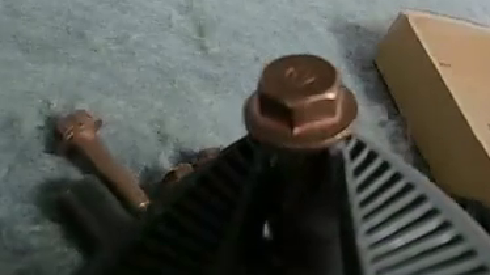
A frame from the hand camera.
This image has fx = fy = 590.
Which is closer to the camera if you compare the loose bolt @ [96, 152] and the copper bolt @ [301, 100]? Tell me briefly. The copper bolt is the nearer one.
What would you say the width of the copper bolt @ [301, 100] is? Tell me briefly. 2.0 cm
